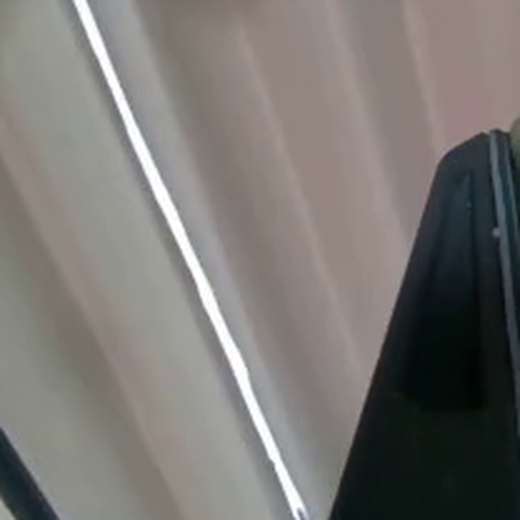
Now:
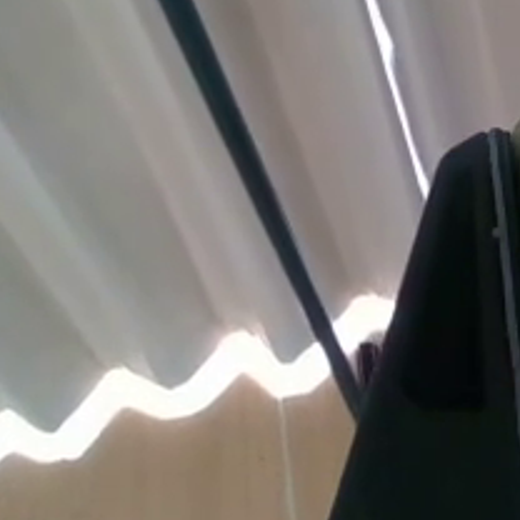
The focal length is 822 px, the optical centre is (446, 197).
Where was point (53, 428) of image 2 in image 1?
out of view
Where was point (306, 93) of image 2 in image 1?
[154, 424]
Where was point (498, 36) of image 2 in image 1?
[357, 350]
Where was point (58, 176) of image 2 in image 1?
out of view
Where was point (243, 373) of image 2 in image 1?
out of view
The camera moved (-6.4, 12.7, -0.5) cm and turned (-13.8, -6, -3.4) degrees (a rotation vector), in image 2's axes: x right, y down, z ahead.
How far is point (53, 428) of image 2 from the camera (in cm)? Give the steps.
In image 1: out of view, so can't triangulate
Depth ≈ 122.8 cm
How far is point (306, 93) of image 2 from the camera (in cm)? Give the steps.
In image 1: (154, 424)
Lens distortion: small
With the camera's turn undone = (154, 424) rotated by (13.8, 6, 3.4) degrees = (250, 203)
Parallax in y = 203 - 93 = 110 px
Pixels from centre = 203 - 197 = 6 px
Depth = (focal length * move down - pixels from centre * move ahead) / parallax = (822 * 12.7 - 6 * (-0.5)) / 110 = (10439.4 - (-3)) / 110 = 10442.4 / 110 = 94.9 cm
